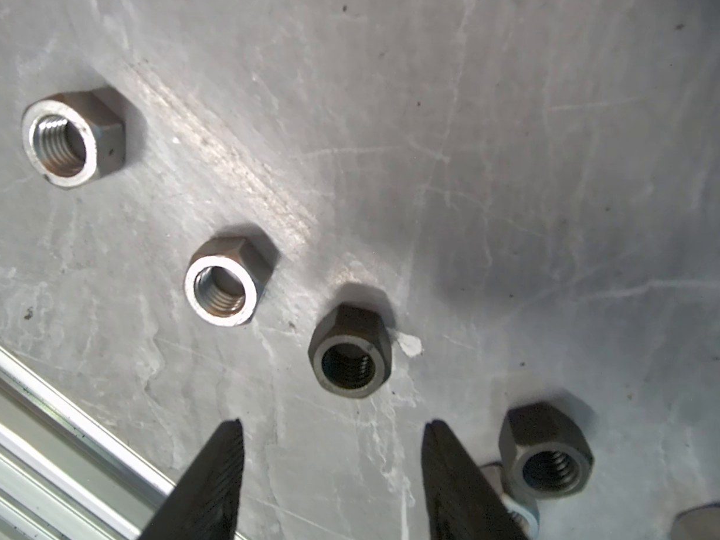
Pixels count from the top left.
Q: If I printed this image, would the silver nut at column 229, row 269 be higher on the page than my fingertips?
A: yes
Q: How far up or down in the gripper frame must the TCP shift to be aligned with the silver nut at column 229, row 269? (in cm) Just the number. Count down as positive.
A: -1.6
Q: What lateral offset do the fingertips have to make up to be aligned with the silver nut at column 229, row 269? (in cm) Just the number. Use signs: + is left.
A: 3.2
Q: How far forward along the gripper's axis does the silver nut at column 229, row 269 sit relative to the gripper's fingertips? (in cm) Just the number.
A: 4.5
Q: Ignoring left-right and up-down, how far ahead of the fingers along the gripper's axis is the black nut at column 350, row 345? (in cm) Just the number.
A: 3.3
